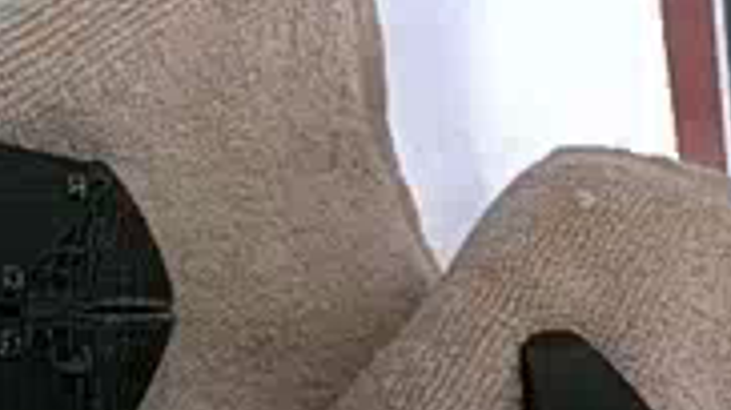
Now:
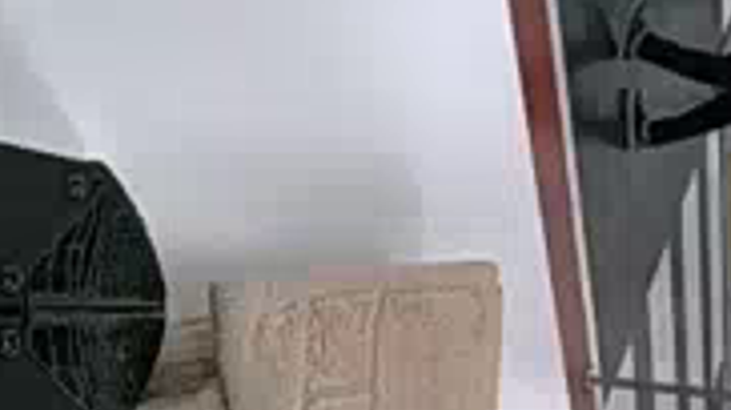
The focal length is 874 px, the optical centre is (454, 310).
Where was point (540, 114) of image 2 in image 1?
[700, 112]
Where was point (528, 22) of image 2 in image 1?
[691, 16]
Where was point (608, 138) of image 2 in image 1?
out of view
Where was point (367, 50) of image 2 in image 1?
out of view
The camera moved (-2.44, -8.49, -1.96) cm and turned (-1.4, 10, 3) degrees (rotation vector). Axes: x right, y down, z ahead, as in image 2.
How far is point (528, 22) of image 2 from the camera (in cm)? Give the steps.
In image 1: (691, 16)
Lens distortion: small
Corrected for the turn = (691, 16) rotated by (1.4, -10, -3) degrees = (519, -7)
Shift in y = -7 − 22 = -29 px
Pixels from centre = -7 − 310 = -317 px
Depth = (focal length × move down − pixels from centre × move ahead) ÷ shift = (874 × (-8.49) − (-317) × (-1.96)) ÷ (-29) = (-7420.26 − 621.32) ÷ (-29) = -8041.58 ÷ (-29) = 277.3 cm
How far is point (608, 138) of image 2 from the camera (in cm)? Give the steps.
In image 1: out of view, so can't triangulate
Depth ≈ 371.6 cm
